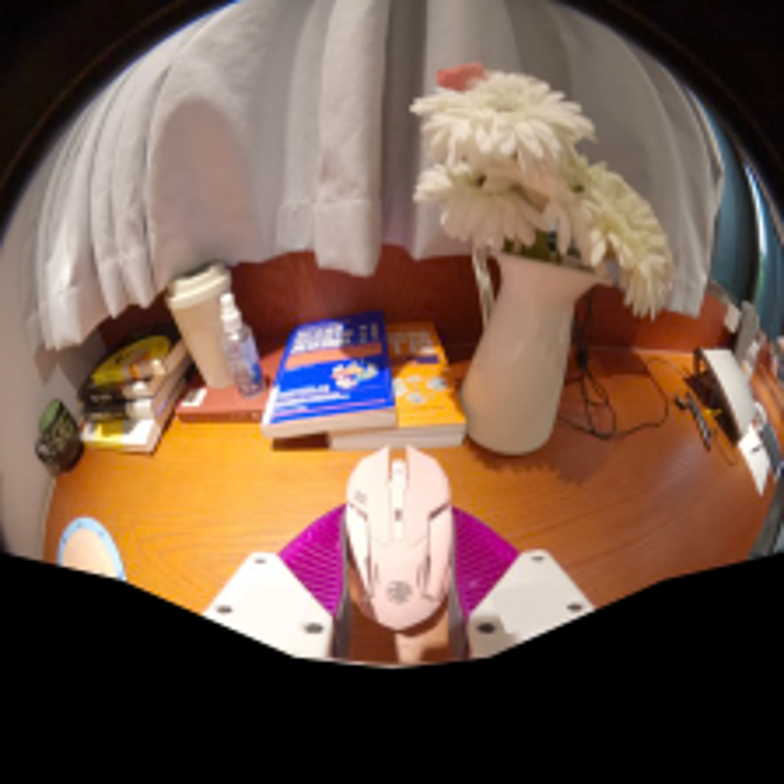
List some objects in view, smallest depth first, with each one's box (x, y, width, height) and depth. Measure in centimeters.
white flower: [483, 161, 105, 95]; 14.0 cm
white flower: [413, 164, 133, 88]; 17.8 cm
white pitcher vase: [462, 256, 140, 199]; 28.0 cm
white paper cup: [168, 262, 66, 126]; 28.2 cm
clear spray bottle: [220, 294, 42, 105]; 31.6 cm
yellow book: [329, 322, 137, 130]; 32.6 cm
blue book: [262, 312, 134, 126]; 35.4 cm
red book: [175, 378, 95, 46]; 35.7 cm
black cable: [556, 290, 112, 151]; 41.0 cm

